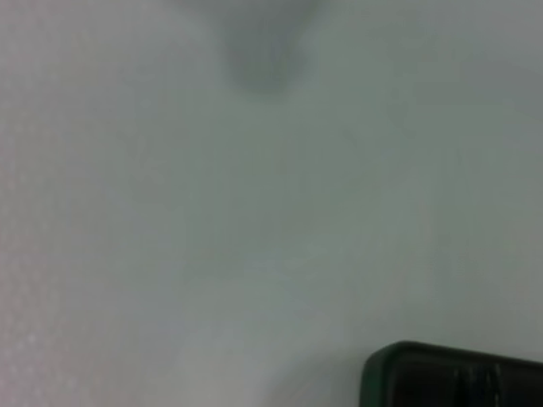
Judging by eye, the spot at (72, 16) is 0.25 m from the camera.
The spot at (6, 205) lies at a distance from the spot at (262, 332) of about 0.08 m.
The distance between the lens and the spot at (54, 163) is 0.24 m.
From the viewpoint of this photo, the spot at (6, 205) is 0.23 m away.
The spot at (309, 328) lies at roughly 0.24 m from the camera.
Looking through the camera, the spot at (262, 332) is about 0.24 m away.
The direct distance between the spot at (309, 328) and the spot at (77, 96) works out to 0.10 m.
Measured point to point, the spot at (332, 177) and the spot at (72, 16) are 0.09 m apart.
